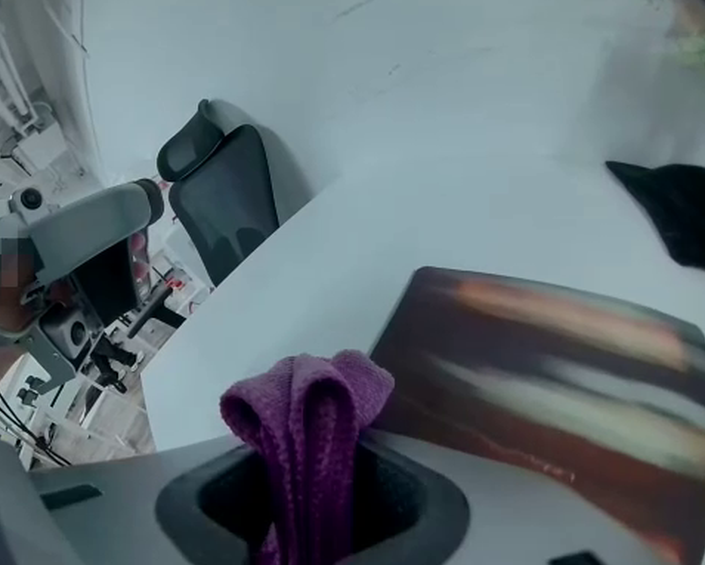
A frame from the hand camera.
From this vantage point, how far off is the surface at (330, 154)?
520 mm
Work out how far the surface at (212, 312) is from the surface at (290, 252).
148 mm
What's the distance from my viewpoint to the surface at (212, 312)?
285 mm
Tell me how far into the scene the surface at (234, 234) sits, measured from the camera.
709 mm
What is the direct line distance between the surface at (114, 311) and the surface at (148, 332)?
2867 mm
Of the surface at (290, 252) and the surface at (114, 311), which sits deeper in the scene?
The surface at (290, 252)
Does the surface at (148, 332) fall at a range of less than 1000 mm from the camera? Write 1 for yes and 0 for no.
0
Can you measure the surface at (411, 206) to the surface at (330, 154)?
333 mm
